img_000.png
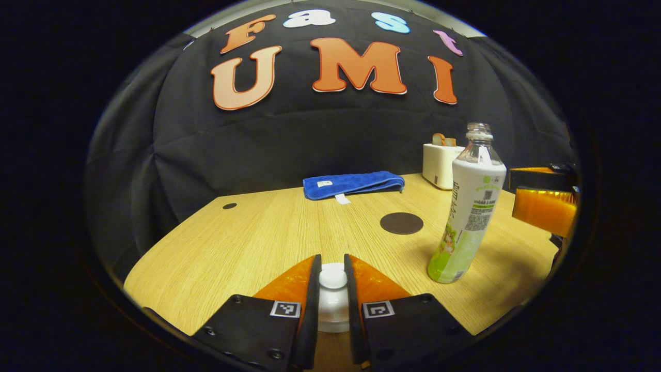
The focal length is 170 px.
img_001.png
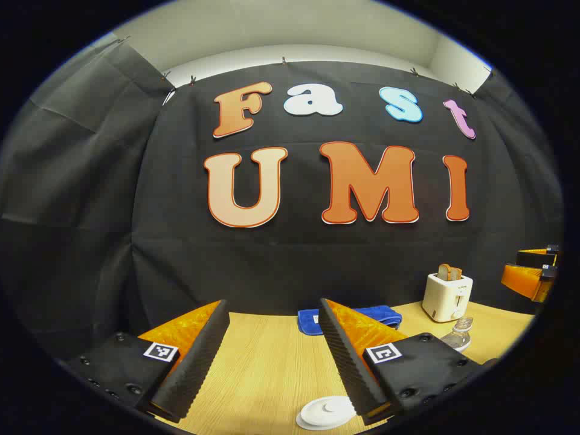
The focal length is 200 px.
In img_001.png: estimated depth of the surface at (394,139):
61 cm
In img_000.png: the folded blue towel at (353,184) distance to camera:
57 cm
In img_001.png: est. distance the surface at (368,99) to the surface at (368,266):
76 cm
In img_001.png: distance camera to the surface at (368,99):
63 cm
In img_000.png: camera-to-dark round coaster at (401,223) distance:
33 cm
